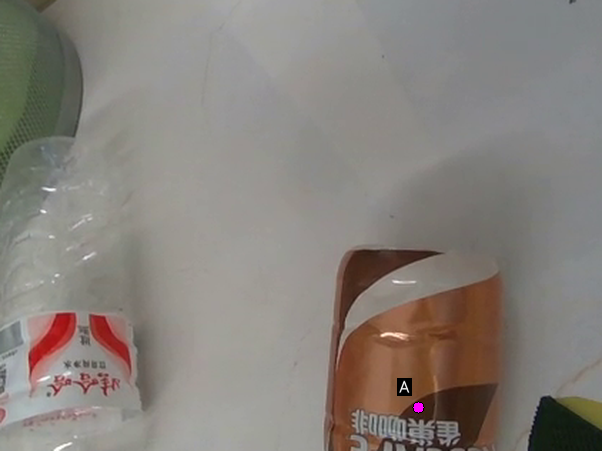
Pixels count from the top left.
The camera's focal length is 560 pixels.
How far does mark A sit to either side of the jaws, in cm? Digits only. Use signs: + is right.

5.0

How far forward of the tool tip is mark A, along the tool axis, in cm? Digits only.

6.1

